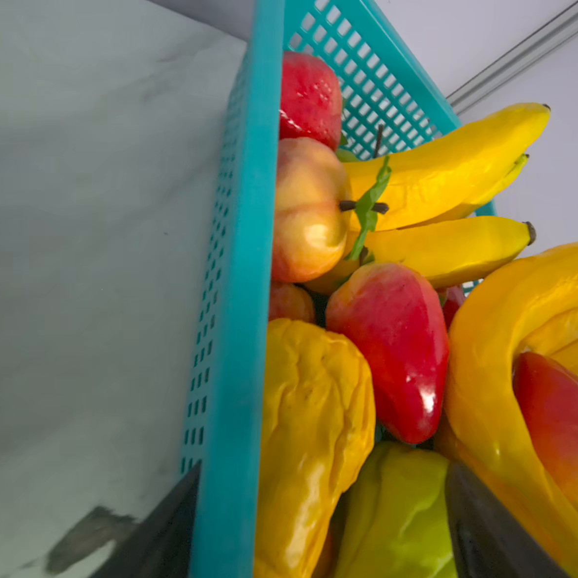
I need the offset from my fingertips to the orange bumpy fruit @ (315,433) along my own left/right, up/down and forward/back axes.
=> Left by 0.005 m, up by 0.006 m and forward by 0.011 m
